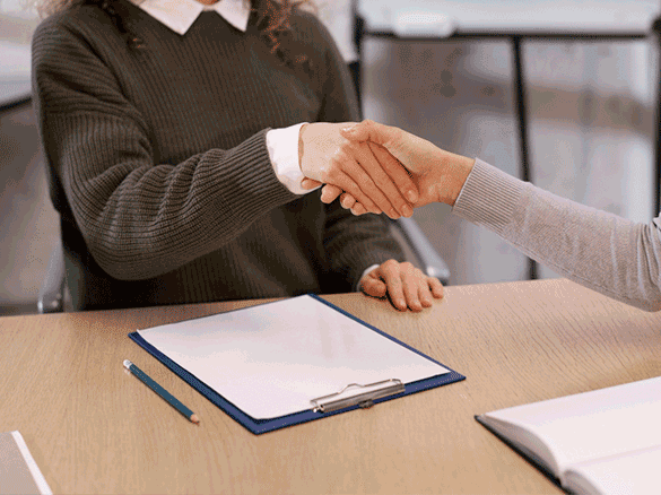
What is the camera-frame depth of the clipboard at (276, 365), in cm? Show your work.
Opposite edges: (129, 335), (464, 377)
True size across the view ≈ 35.6 cm
Apparent size = √((464 - 129)² + (377 - 335)²) = 338 px
Focal length ≈ 720 px
Distance = focal length · true size / apparent size = 720 · 35.6 / 338 = 75.8 cm
